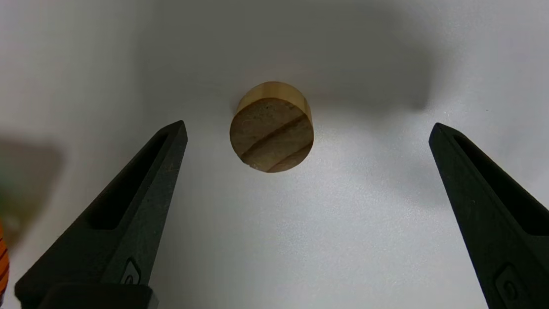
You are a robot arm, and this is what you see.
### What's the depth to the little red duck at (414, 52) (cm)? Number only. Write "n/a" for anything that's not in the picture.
n/a

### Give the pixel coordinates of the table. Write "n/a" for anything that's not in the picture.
(306, 244)

